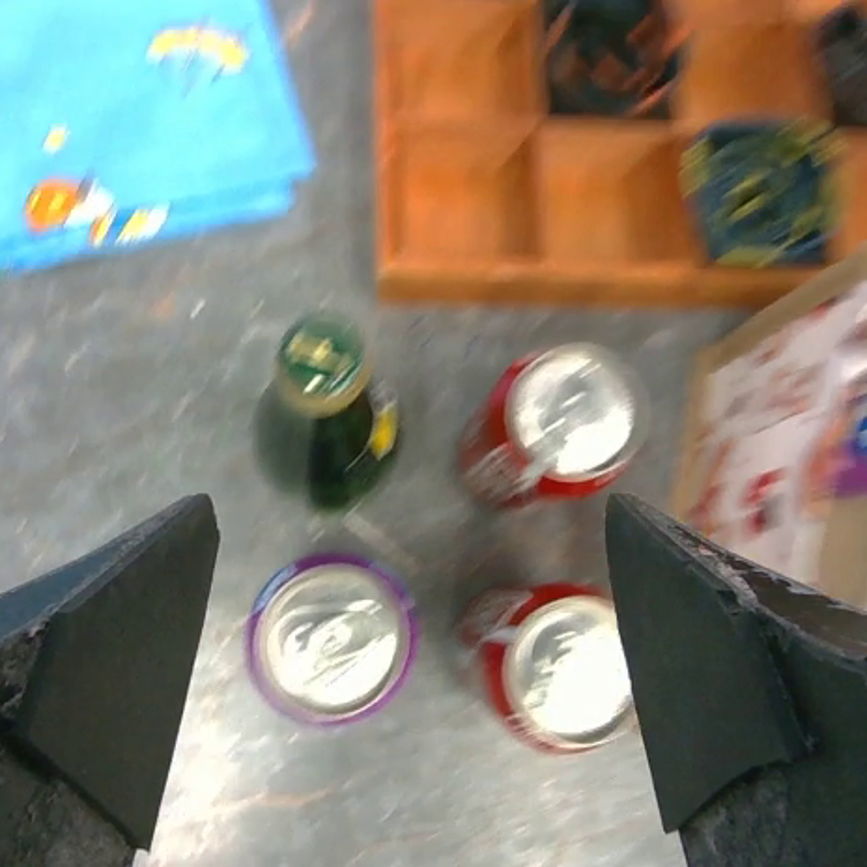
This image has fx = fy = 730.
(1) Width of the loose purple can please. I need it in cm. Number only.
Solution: 6.1
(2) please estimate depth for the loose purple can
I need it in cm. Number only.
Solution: 27.1
